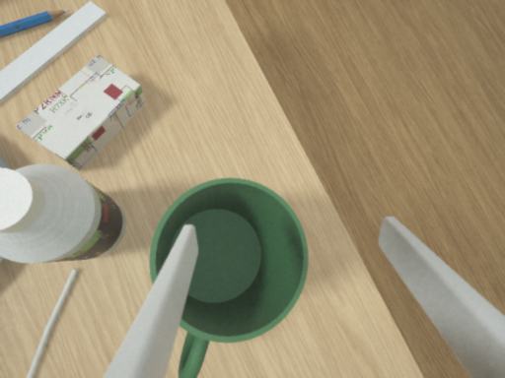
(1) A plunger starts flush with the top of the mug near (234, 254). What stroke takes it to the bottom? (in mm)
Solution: 105 mm
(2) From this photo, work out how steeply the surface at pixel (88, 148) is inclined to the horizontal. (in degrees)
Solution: 90 deg
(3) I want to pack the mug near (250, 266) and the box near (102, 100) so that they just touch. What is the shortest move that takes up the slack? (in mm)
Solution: 103 mm
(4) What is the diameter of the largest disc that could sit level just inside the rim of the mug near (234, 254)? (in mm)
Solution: 91 mm
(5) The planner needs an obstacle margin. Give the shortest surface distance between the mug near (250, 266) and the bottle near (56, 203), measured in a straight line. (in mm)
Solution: 40 mm
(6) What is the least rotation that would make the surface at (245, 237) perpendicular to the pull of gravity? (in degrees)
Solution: 0 deg
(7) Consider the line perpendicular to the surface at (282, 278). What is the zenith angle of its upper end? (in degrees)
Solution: 90 deg
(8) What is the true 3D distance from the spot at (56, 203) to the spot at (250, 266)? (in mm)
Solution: 174 mm
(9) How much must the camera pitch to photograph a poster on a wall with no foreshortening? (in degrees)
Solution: 71 deg
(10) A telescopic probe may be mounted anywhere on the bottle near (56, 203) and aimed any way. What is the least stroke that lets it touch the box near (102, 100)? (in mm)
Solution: 23 mm
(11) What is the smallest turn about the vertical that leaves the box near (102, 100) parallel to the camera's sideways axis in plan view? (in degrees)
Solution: 56 deg
